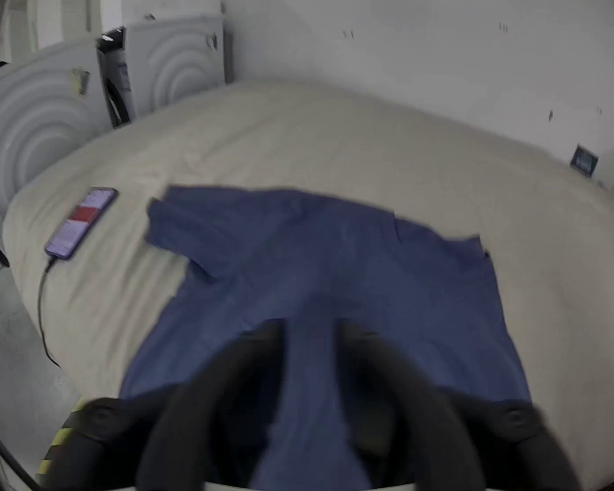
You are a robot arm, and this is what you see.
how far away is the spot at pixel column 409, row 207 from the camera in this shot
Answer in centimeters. 37.7 centimeters
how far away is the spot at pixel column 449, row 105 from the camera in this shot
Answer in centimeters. 84.2 centimeters
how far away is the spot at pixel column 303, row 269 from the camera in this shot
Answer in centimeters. 29.5 centimeters
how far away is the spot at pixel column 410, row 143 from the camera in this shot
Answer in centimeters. 55.4 centimeters
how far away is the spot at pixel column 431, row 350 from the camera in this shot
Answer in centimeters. 23.0 centimeters
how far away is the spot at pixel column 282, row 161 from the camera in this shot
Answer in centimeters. 44.4 centimeters
